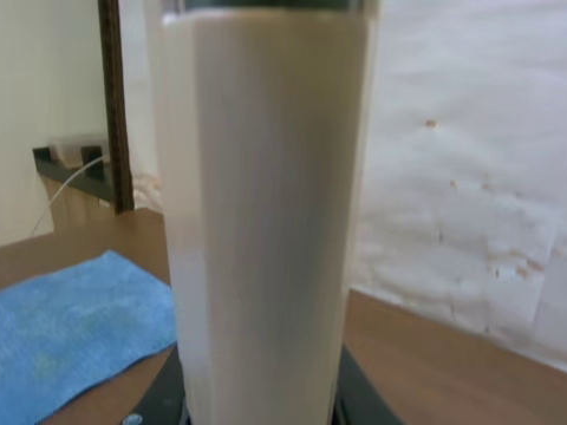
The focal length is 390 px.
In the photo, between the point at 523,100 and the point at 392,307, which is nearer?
the point at 523,100

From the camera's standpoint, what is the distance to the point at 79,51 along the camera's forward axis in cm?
146.6

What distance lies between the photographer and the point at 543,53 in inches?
15.38

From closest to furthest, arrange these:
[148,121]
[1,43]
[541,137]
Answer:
[541,137], [148,121], [1,43]

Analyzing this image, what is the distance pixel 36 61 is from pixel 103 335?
1.35 meters

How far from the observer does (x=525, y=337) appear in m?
0.46

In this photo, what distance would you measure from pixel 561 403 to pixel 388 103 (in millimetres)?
368

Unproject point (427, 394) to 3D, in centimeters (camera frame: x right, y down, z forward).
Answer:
(14.4, 18.4, 39.6)

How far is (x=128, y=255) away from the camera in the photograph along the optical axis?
2.242ft

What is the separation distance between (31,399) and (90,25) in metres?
1.52

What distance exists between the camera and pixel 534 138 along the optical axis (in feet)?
1.34

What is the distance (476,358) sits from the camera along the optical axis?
447mm

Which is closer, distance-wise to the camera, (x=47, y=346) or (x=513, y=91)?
(x=513, y=91)

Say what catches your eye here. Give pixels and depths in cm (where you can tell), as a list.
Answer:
- dark upright post (113, 108): 91.3 cm
- papered wall (497, 177): 43.7 cm
- cloth (26, 331): 47.2 cm
- pipette (261, 213)

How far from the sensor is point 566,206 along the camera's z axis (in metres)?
0.41

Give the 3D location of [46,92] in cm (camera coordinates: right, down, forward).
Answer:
(-90.8, -46.0, 142.2)

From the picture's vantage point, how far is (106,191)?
44.27 inches

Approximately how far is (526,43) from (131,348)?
53.7 cm
